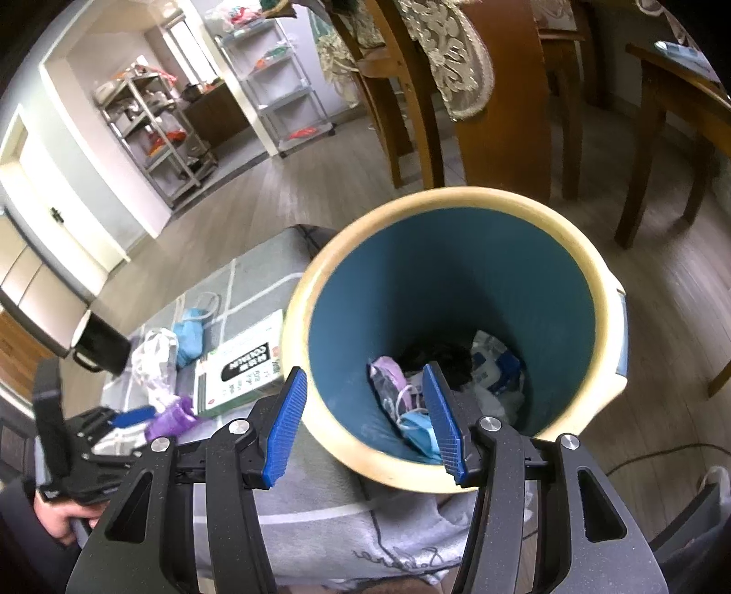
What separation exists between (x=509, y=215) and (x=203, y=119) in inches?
145.32

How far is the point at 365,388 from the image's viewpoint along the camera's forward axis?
298 mm

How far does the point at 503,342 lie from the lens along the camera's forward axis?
0.376 m

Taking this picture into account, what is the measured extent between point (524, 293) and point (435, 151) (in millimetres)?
282

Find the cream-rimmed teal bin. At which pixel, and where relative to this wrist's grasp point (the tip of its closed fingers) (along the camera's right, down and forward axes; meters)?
[457,197], offset (0.088, -0.139, 0.123)

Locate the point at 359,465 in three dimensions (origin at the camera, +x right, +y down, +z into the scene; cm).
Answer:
(-0.4, 9.3, 14.1)

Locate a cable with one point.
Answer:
[663,453]

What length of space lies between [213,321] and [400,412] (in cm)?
26.2

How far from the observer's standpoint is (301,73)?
43.48 inches

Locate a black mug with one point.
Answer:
(98, 347)

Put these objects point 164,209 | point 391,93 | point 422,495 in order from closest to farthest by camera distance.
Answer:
point 422,495 → point 391,93 → point 164,209

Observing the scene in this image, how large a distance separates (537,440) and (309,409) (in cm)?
14.1

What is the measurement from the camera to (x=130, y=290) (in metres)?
1.292

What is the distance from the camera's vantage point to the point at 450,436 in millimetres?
79

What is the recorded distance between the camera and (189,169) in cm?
174.8

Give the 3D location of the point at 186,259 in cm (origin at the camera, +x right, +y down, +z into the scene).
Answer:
(-83.4, -19.8, 109.9)

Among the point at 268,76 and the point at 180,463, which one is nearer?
the point at 180,463

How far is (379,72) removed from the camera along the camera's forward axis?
38.1 cm

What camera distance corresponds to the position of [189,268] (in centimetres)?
101.3

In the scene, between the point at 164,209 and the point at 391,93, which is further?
the point at 164,209
